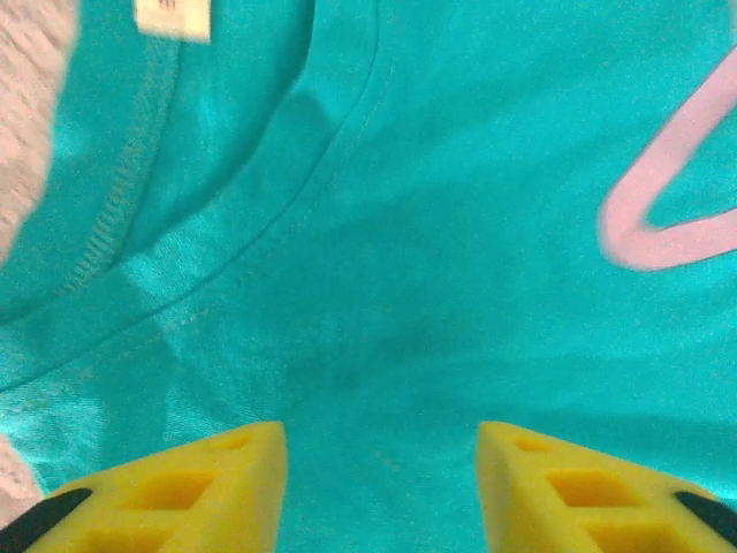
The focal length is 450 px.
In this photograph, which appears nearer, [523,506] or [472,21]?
[523,506]

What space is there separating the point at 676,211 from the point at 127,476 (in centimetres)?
14.4

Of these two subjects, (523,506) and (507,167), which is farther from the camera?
(507,167)

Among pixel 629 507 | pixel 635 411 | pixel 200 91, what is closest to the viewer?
pixel 629 507

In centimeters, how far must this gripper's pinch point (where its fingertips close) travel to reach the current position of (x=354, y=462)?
3.9

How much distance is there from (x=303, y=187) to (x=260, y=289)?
0.03 meters

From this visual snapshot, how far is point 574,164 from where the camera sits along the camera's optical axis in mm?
119

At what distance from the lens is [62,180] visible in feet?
0.36

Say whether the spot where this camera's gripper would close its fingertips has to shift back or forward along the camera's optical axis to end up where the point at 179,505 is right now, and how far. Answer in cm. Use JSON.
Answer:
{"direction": "back", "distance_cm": 2.1}

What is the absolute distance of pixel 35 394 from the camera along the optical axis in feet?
0.38

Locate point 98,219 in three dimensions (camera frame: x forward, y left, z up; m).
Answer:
(0.113, 0.069, 0.015)

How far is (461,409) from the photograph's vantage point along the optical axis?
5.01 inches

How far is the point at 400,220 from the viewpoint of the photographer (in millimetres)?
118

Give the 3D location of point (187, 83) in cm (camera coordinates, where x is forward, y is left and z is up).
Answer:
(11.0, 4.6, 4.8)

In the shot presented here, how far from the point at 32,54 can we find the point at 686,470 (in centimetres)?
21.1

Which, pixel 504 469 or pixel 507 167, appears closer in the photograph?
pixel 504 469

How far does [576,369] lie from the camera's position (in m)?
0.13

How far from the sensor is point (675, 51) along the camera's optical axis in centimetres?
11.8

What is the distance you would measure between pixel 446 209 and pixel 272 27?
2.46 inches

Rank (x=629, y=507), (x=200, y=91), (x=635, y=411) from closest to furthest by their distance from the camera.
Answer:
(x=629, y=507) < (x=200, y=91) < (x=635, y=411)

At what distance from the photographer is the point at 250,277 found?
118 millimetres

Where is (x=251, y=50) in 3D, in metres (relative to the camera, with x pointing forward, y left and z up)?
(0.110, 0.030, 0.056)

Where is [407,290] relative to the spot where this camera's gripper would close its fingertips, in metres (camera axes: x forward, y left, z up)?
(0.028, -0.007, 0.031)

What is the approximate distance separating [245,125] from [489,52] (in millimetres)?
64

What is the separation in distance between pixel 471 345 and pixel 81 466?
11.1 cm

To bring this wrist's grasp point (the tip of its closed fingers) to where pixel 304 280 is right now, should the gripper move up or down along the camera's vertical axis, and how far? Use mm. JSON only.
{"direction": "up", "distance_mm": 34}

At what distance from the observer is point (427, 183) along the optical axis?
11.7 cm
